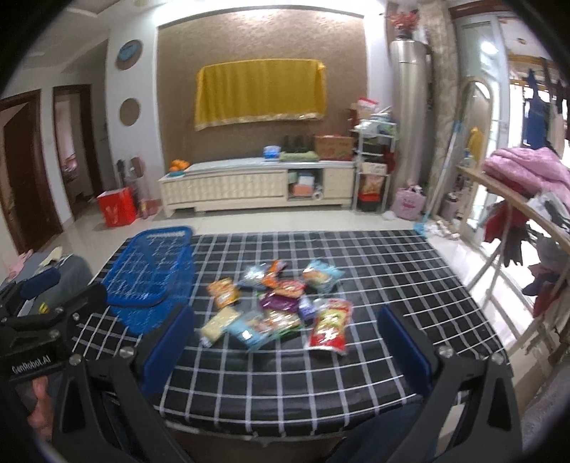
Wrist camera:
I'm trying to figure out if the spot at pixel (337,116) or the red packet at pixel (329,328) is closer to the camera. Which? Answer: The red packet at pixel (329,328)
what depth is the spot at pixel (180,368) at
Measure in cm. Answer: About 32.3 cm
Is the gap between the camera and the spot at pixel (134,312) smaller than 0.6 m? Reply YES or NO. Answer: YES
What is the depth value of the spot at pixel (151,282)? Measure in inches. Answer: About 20.4 in
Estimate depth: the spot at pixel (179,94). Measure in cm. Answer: About 157.0 cm
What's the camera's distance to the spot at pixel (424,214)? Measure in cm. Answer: About 178.6 cm
